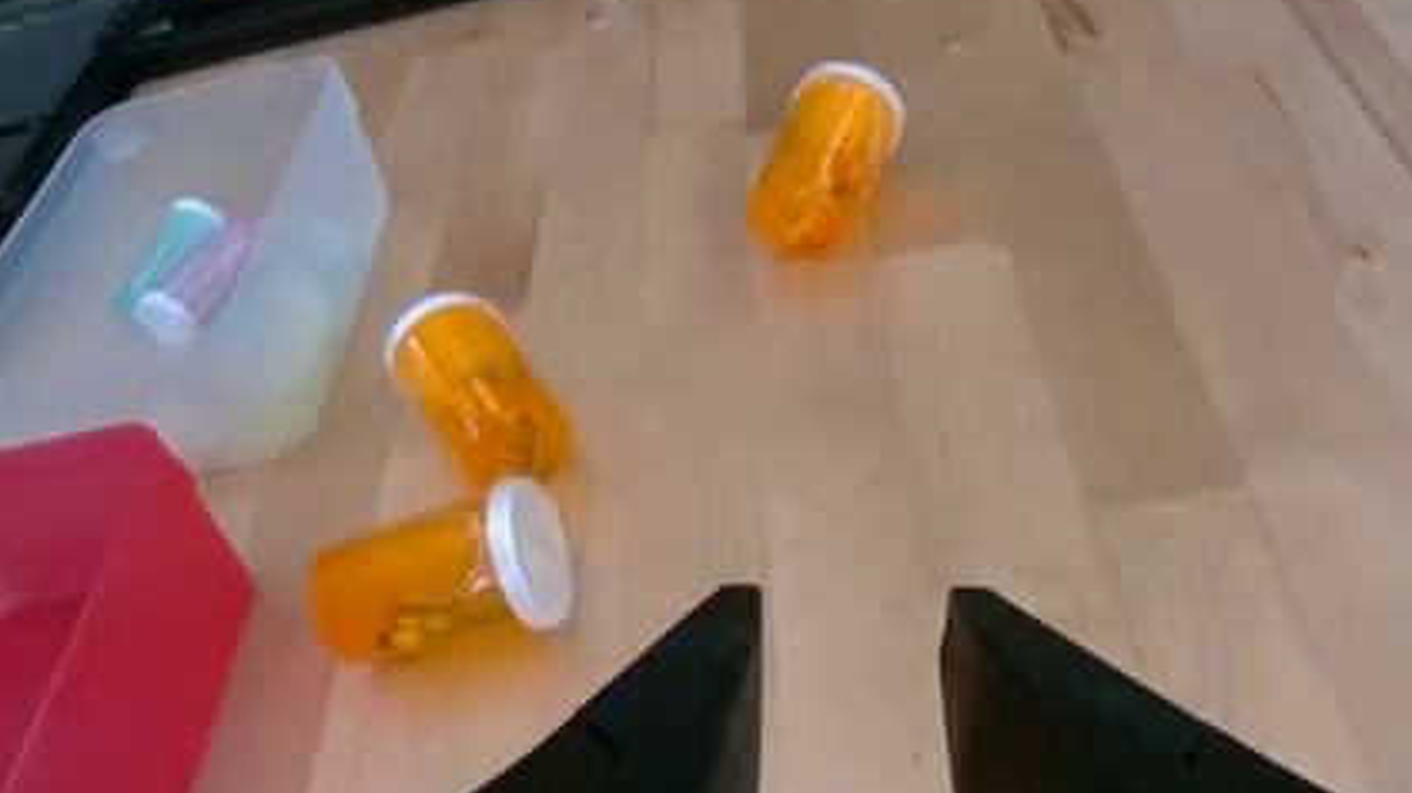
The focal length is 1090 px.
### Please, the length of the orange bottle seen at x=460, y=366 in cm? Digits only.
7.5

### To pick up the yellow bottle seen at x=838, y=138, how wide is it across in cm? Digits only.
4.2

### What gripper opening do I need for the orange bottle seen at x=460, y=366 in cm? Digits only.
4.0

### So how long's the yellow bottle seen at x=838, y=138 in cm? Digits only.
8.0

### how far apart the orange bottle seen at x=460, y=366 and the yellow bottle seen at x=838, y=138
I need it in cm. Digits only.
16.8

